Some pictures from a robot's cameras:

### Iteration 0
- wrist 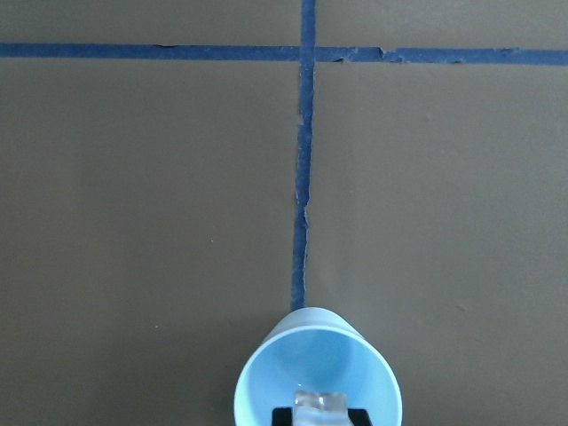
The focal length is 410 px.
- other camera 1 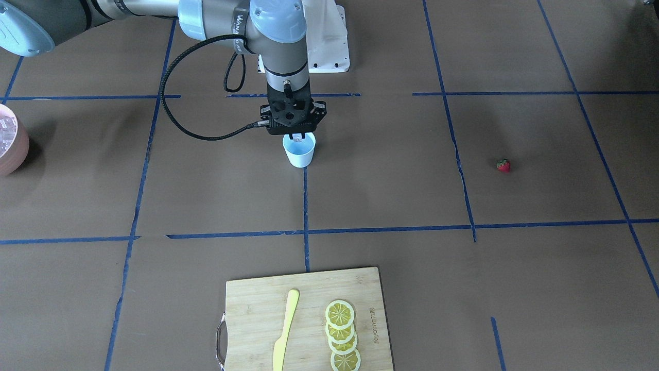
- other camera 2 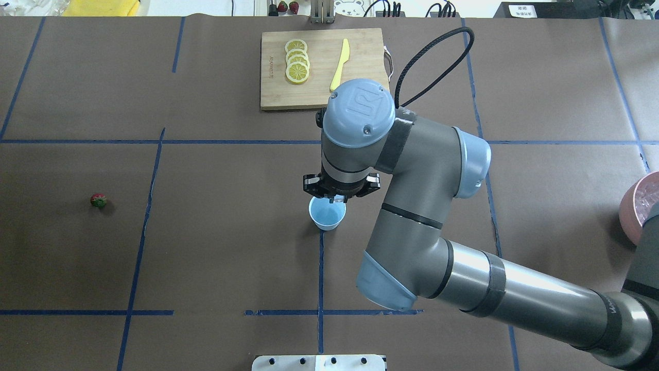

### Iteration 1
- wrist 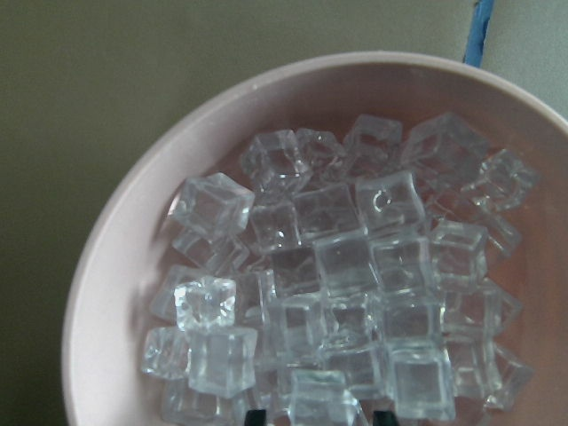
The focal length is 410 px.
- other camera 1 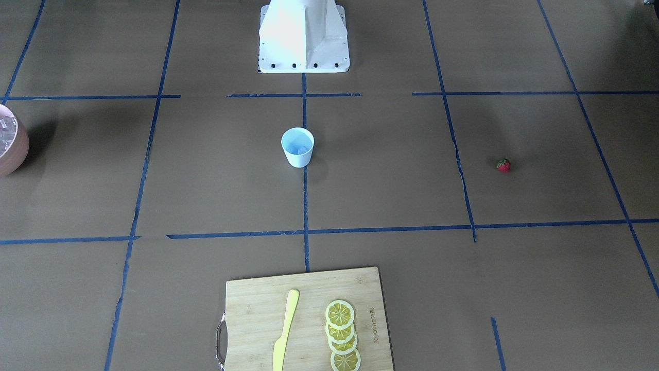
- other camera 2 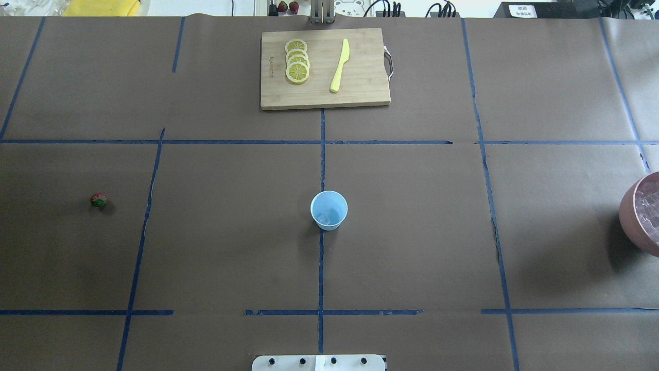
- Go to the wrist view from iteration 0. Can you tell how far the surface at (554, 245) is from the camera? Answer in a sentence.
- Its depth is about 264 millimeters.
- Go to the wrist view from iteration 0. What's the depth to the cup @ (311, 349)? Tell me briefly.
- Somewhere near 264 millimeters.
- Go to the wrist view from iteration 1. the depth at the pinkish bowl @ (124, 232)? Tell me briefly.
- Somewhere near 138 millimeters.
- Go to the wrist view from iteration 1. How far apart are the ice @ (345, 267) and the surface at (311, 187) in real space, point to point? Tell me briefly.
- Roughly 36 millimeters.
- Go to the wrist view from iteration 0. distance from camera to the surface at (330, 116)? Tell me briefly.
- 272 millimeters from the camera.
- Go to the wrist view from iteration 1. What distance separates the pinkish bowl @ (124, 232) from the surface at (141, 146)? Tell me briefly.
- Best guess: 94 millimeters.
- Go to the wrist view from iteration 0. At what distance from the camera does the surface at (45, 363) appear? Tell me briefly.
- Roughly 283 millimeters.
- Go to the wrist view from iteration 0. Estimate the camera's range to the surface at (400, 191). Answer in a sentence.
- The depth is 269 millimeters.
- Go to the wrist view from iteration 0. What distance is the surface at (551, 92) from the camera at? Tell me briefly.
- Looks like 264 millimeters.
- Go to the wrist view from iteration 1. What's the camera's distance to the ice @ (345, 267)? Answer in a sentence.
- It's about 170 millimeters away.
